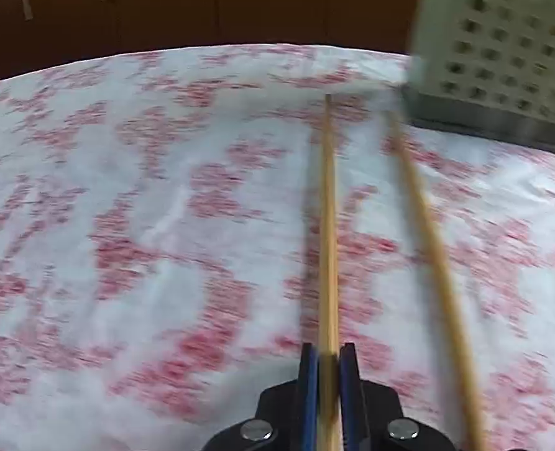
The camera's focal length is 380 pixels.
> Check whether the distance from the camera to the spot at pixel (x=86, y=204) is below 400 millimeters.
Yes
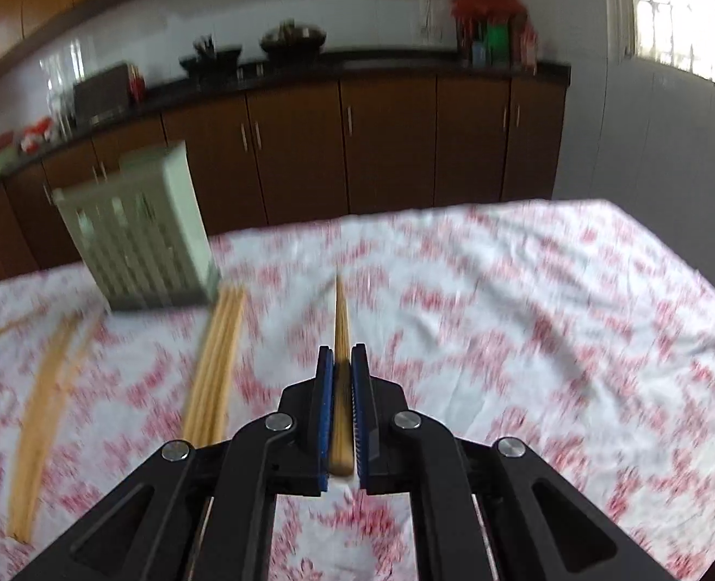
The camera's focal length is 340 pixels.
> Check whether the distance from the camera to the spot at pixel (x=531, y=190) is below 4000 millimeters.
Yes
